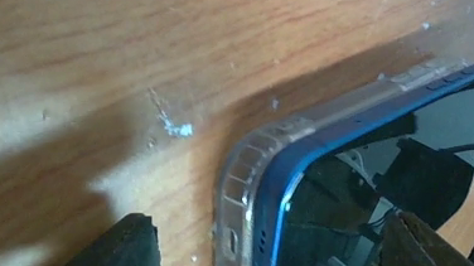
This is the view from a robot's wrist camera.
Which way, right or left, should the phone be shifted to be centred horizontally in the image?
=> left
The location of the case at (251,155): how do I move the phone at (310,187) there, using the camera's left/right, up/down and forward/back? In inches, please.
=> left 0.6 inches, up 0.3 inches, back 0.0 inches
